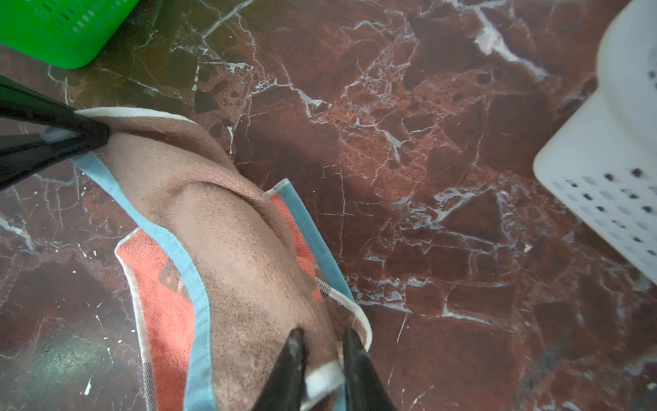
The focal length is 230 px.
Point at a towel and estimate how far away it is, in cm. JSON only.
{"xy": [240, 277], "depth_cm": 12.7}
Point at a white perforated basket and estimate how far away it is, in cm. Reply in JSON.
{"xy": [594, 182], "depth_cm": 12.7}
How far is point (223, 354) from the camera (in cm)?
12.0
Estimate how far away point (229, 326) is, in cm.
12.5
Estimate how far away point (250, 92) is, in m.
0.226
